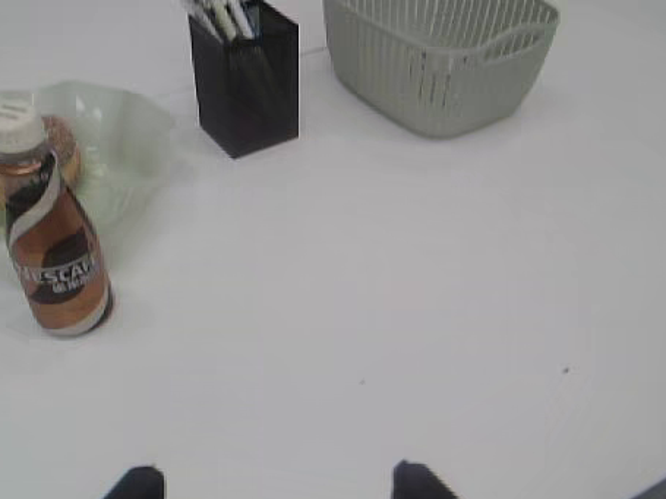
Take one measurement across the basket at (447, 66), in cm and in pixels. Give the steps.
Actual size ≈ 19.7 cm
Edge pixels: (334, 68), (540, 68)
Size in pixels = 540 − 334 = 206 px
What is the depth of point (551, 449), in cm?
43.3
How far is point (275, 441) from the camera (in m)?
0.45
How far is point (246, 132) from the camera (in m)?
0.65
